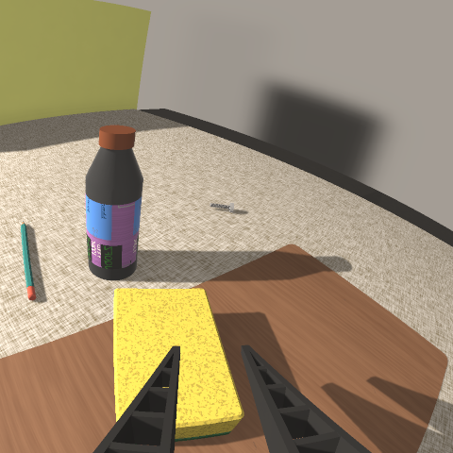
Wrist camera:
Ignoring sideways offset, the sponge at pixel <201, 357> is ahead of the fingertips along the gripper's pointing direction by 32 mm.
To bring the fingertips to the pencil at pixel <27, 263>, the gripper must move 175 mm left, 22 mm up and 117 mm forward.
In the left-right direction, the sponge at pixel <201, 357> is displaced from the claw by 4 mm left.
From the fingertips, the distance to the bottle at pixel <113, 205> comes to 141 mm.
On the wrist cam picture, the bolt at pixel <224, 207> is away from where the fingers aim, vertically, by 78 mm up.
